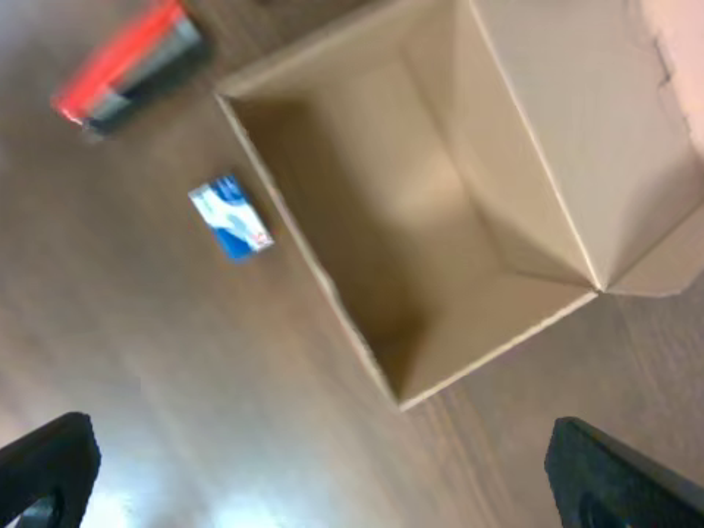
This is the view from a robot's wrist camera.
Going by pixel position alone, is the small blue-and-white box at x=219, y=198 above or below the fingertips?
Above
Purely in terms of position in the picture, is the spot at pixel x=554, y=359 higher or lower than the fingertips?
Higher
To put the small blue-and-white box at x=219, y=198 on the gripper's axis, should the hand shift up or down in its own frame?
Down
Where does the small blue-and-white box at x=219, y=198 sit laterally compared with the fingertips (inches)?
Left: 2.8 inches
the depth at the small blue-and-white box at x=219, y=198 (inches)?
Around 12.6 inches
